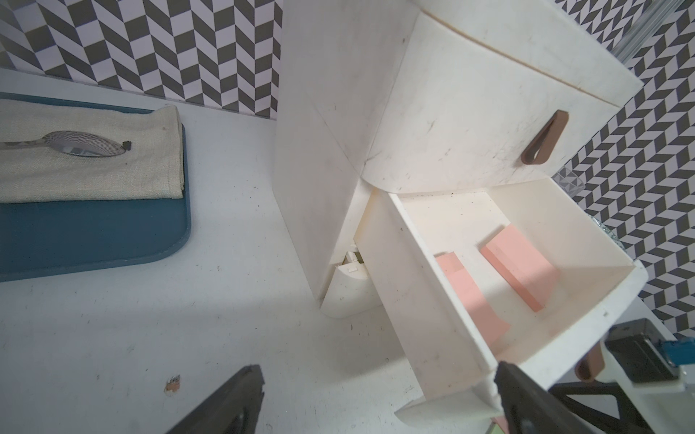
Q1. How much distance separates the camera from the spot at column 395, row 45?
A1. 11.0 centimeters

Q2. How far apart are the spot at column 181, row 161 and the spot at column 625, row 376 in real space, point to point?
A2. 44.8 centimeters

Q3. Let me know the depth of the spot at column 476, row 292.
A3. 21.5 centimeters

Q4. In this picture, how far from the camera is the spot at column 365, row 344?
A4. 24.5 centimeters

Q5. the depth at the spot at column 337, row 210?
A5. 18.2 centimeters

